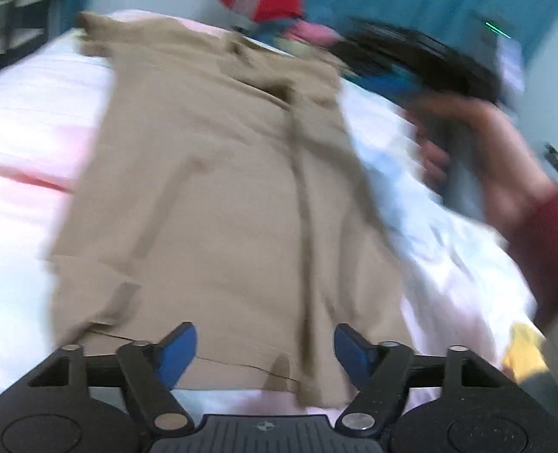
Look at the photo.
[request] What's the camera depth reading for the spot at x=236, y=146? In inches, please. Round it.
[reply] 13
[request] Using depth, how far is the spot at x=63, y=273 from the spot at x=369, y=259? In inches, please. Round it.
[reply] 10
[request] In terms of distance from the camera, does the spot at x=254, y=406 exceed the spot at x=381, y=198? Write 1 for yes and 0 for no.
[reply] 0
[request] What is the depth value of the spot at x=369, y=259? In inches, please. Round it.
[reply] 12
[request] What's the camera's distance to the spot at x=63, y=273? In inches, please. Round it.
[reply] 7
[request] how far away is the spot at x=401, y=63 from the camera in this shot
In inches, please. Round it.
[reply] 11
